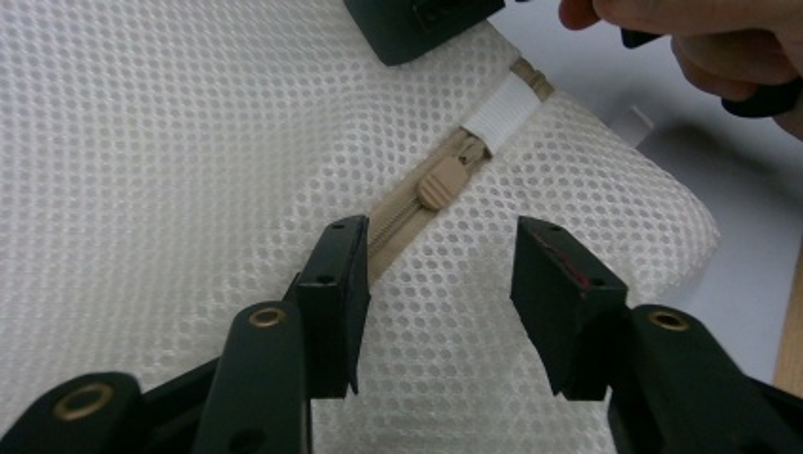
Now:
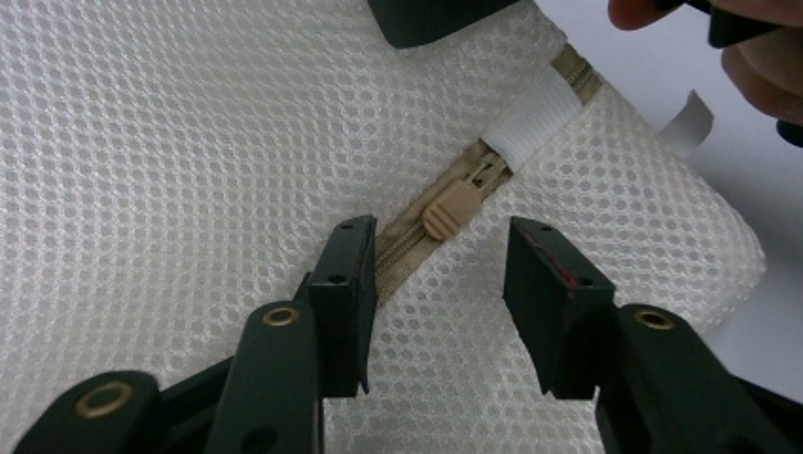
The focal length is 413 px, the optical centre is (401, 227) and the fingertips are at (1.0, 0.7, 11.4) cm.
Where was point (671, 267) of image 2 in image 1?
[644, 238]
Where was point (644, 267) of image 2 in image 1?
[622, 238]
